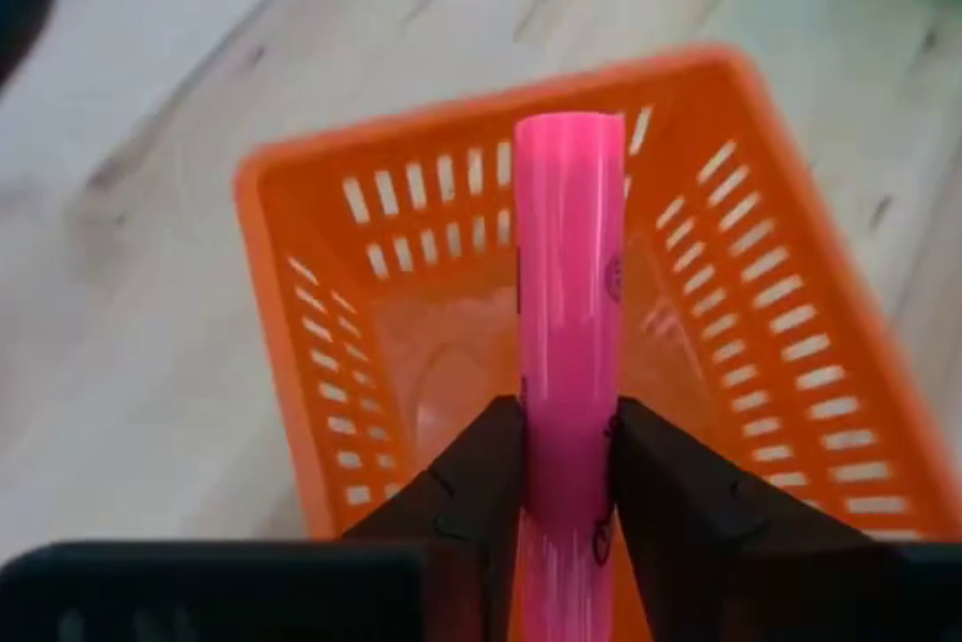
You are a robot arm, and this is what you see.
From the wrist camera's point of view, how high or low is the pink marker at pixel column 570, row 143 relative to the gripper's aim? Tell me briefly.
Target offset 2.0 inches up.
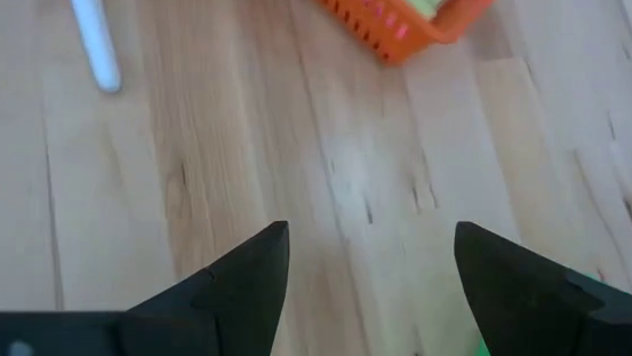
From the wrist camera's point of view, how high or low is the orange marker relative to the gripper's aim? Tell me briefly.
Target offset 2.6 inches up.
